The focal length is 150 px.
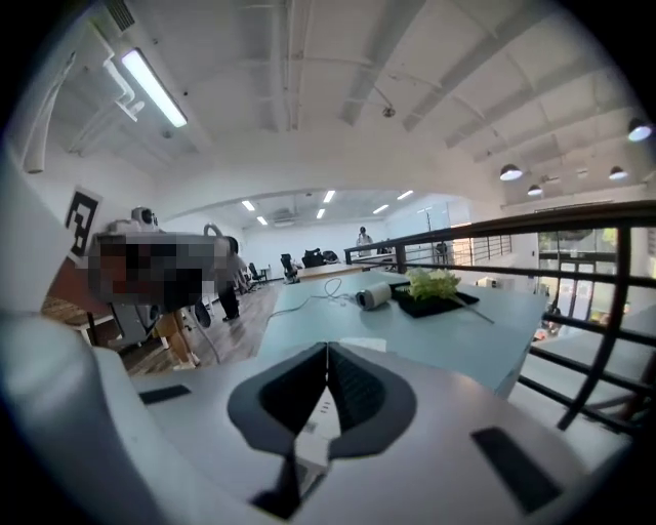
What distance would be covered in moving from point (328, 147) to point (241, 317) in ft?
11.96

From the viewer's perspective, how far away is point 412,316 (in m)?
0.39

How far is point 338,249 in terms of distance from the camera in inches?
236.06

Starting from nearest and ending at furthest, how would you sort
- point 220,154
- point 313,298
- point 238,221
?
point 313,298
point 220,154
point 238,221

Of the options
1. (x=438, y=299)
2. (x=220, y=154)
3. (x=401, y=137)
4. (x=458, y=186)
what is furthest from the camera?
(x=458, y=186)

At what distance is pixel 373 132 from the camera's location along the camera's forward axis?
265.8 centimetres

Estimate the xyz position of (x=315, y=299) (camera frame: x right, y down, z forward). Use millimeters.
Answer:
(-70, 168, 694)

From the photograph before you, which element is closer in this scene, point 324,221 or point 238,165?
point 238,165

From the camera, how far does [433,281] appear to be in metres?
0.45

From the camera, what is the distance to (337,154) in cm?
254.1

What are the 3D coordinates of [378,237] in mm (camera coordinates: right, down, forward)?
(1931, -1033, 6008)

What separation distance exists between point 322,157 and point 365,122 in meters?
1.33

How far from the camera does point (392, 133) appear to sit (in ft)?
9.04

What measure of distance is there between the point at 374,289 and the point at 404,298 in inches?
4.55

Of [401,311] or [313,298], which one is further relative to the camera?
[313,298]

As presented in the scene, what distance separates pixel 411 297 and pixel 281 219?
618.0 cm

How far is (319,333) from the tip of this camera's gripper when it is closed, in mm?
309

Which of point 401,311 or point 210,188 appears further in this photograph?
point 210,188

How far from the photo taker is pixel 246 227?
5967 millimetres

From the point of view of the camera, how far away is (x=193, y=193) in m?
2.10

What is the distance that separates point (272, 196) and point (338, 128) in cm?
190.9

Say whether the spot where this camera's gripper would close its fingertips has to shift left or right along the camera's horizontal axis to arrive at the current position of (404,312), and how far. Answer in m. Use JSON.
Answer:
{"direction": "right", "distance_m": 0.228}

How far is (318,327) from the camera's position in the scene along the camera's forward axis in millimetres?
422

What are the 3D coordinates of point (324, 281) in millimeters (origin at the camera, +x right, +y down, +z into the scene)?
(-45, 134, 1122)

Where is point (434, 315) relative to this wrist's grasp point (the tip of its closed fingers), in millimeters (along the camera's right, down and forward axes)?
(288, 89, 257)

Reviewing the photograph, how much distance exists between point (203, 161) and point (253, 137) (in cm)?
105.1

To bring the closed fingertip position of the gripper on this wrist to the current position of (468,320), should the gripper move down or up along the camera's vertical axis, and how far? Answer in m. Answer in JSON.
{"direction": "down", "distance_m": 0.086}
